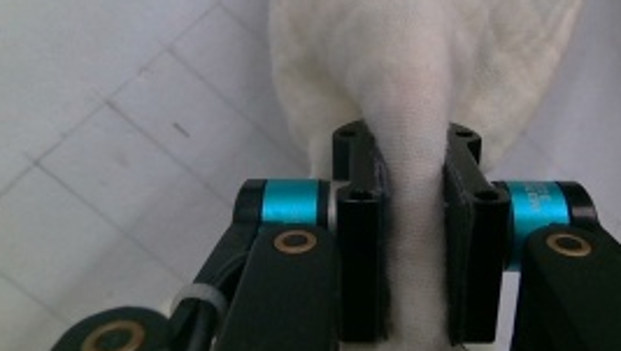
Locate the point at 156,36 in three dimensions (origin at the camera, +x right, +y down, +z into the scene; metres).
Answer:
(-0.038, -0.035, 0.127)

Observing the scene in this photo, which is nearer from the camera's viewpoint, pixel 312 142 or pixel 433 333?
pixel 433 333

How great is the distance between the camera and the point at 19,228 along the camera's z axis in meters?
0.109

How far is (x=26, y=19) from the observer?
117 millimetres

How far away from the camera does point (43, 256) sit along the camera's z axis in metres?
0.109

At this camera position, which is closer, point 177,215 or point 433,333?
point 433,333

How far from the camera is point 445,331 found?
8.5cm

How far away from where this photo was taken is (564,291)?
0.059 metres

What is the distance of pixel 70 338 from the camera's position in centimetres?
5.9

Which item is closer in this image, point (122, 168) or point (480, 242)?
point (480, 242)

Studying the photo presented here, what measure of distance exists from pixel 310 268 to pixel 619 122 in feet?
0.547

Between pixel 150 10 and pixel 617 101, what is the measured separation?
0.168m

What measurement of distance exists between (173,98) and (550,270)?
0.094m

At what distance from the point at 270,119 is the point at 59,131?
0.158ft

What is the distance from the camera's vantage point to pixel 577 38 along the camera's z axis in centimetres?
18.3

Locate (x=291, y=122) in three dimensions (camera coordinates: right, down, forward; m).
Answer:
(-0.004, -0.012, 0.115)

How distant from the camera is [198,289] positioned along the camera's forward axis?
0.069 m

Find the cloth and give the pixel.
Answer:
(431, 1)
